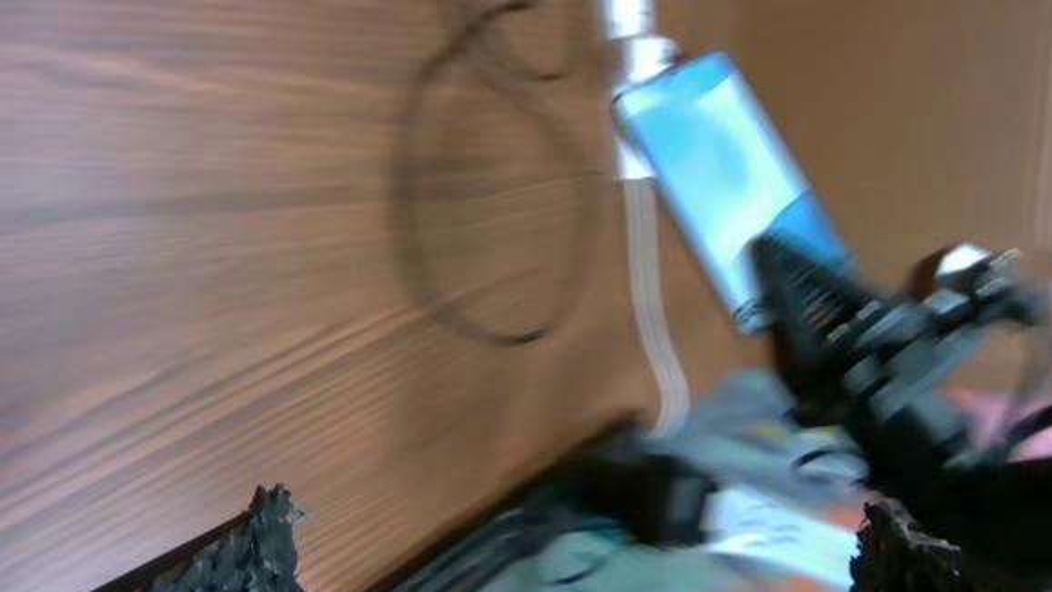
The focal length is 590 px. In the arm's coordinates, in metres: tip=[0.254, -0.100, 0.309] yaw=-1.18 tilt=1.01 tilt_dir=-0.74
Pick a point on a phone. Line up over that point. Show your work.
Phone: at (694, 121)
Spot straight below the gripper: (24, 359)
Gap right in the picture: about 0.246 m
Gap up in the picture: about 0.133 m
Picture right, in the arm's axes = (cos(yaw), sin(yaw)) = (cos(-1.18), sin(-1.18)) = (0.381, -0.925)
Picture up, in the arm's axes = (-sin(yaw), cos(yaw)) = (0.925, 0.381)
Move = gap right * picture right + gap up * picture up = 0.246 * (0.381, -0.925) + 0.133 * (0.925, 0.381) = (0.217, -0.177) m
New position = tip + move = (0.254, -0.100) + (0.217, -0.177) = (0.471, -0.277) m
Distance to move = sqrt(0.217^2 + (-0.177)^2) = 0.280 m
Lined up before the move (within 0.02 m)? 0.280 >= 0.02, so no
